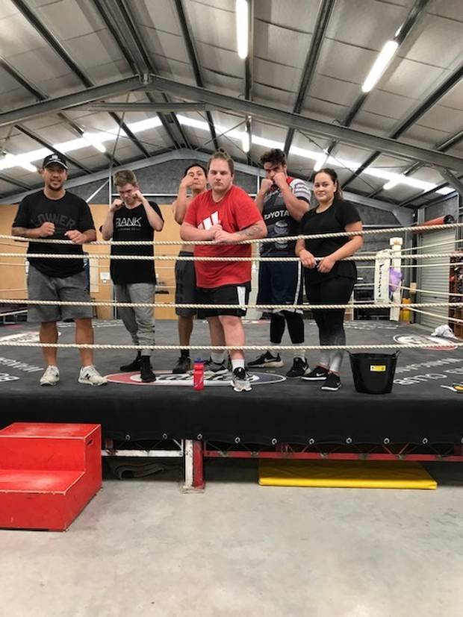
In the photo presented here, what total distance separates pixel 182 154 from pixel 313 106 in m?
5.61

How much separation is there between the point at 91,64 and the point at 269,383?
22.8 ft

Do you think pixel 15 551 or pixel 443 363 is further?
pixel 443 363

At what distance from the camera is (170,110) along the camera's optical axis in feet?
28.0

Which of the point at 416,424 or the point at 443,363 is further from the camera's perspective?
the point at 443,363

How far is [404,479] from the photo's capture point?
2.40 m

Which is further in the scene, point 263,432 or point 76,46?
point 76,46

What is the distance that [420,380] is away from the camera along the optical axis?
8.69 feet

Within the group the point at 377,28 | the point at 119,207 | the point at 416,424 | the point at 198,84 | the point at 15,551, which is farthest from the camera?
the point at 198,84

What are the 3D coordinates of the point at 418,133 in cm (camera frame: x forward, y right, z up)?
(755, 304, 284)

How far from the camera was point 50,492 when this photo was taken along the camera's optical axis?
190cm

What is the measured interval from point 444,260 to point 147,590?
1061cm

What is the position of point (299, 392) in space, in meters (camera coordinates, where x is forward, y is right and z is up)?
(2.37, 0.35, -0.43)

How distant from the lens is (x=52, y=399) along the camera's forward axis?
2357 mm

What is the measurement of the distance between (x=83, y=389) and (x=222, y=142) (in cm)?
994

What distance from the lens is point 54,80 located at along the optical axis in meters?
7.59

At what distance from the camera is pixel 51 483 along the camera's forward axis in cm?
200

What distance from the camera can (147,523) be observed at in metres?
1.98

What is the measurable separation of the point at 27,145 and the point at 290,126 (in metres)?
5.59

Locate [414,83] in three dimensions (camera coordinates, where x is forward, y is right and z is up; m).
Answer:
(6.12, 2.41, 2.97)

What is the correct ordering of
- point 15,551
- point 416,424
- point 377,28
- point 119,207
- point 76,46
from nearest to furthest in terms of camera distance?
point 15,551 → point 416,424 → point 119,207 → point 377,28 → point 76,46

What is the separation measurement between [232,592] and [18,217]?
210cm

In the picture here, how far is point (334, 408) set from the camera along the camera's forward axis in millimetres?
2268
